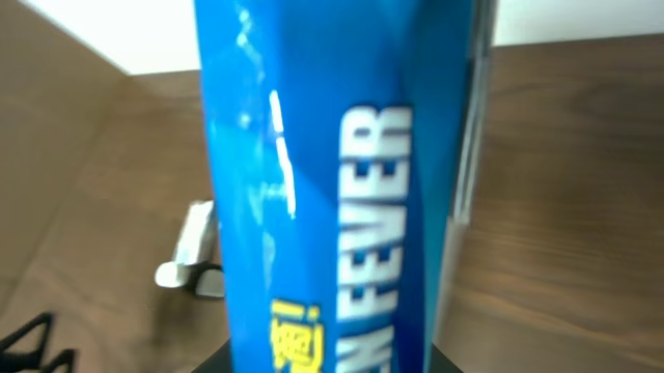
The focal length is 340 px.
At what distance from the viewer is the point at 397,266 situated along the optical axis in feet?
0.177

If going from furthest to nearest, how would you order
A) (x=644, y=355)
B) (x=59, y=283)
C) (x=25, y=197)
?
(x=25, y=197)
(x=59, y=283)
(x=644, y=355)

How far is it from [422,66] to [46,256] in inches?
41.48

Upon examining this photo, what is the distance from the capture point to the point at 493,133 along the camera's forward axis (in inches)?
16.49

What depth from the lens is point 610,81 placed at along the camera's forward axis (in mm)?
379

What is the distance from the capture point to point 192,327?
524mm

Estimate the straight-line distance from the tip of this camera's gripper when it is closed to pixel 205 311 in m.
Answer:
0.496

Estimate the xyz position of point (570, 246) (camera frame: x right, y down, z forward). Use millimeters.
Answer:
(246, 62, 340)

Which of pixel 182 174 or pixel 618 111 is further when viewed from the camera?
pixel 182 174

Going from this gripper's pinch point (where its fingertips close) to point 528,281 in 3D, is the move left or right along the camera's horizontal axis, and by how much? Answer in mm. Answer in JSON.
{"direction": "right", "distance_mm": 206}

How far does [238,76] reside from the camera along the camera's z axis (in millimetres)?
50

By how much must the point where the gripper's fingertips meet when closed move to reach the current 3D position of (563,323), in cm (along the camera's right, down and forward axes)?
(22.6, 9.8, 22.5)

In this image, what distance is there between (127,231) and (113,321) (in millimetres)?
177

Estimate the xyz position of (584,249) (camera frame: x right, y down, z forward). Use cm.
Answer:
(25.6, 6.4, 33.4)

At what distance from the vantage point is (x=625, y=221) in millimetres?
327

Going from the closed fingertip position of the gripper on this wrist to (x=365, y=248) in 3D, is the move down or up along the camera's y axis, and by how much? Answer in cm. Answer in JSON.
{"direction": "up", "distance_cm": 2.5}

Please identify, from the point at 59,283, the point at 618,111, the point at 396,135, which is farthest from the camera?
the point at 59,283

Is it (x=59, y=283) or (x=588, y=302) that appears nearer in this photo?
(x=588, y=302)

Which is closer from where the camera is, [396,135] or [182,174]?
[396,135]

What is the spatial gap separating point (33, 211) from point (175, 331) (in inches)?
23.57

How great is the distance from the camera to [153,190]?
705mm

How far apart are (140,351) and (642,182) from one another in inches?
28.38

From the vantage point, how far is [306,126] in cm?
4.9

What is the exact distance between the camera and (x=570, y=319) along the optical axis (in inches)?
12.54

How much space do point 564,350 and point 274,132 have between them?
1.263ft

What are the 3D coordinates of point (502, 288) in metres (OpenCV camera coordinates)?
(0.184, 0.110, 0.354)

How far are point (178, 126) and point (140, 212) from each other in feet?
0.668
